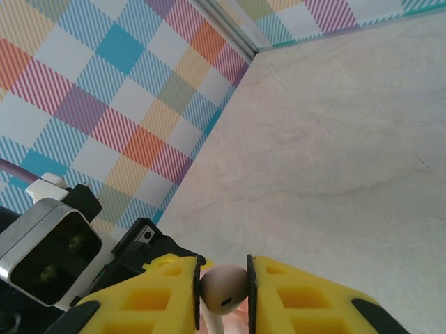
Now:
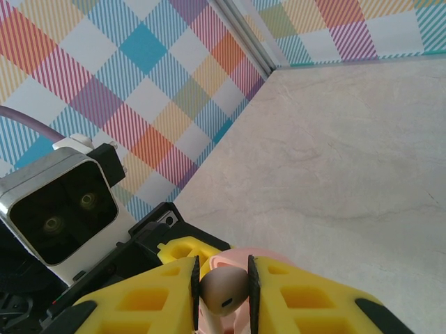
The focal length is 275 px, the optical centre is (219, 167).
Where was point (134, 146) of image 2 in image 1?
[125, 149]
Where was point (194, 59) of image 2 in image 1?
[173, 53]
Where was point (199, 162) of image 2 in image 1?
[193, 156]
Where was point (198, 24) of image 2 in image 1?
[173, 17]
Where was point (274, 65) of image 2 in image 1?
[256, 48]
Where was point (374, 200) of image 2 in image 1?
[365, 172]
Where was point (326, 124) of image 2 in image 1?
[312, 101]
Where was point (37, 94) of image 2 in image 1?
[20, 110]
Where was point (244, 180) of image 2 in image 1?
[237, 168]
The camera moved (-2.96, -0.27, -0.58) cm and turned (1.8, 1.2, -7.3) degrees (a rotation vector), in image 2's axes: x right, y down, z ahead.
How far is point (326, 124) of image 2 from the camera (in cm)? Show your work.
Same point in image 1: (312, 101)
Lens distortion: small
With the camera's turn undone = (312, 101) rotated by (-1.8, -1.2, 7.3) degrees = (312, 122)
Parallax in x = 312 - 326 = -14 px
Pixels from centre = 312 - 219 = 93 px
Depth = (focal length * move right - pixels from centre * move ahead) / parallax = (275 * (-2.96) - 93 * (-0.58)) / (-14) = (-814 - (-53.94)) / (-14) = -760.06 / (-14) = 54.3 cm
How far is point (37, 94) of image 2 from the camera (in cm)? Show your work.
Same point in image 1: (20, 110)
Lens distortion: small
With the camera's turn undone = (20, 110) rotated by (-1.8, -1.2, 7.3) degrees = (21, 93)
Parallax in x = 21 - 37 = -16 px
Pixels from centre = 21 - 219 = -198 px
Depth = (focal length * move right - pixels from centre * move ahead) / parallax = (275 * (-2.96) - (-198) * (-0.58)) / (-16) = (-814 - 114.84) / (-16) = -928.84 / (-16) = 58.1 cm
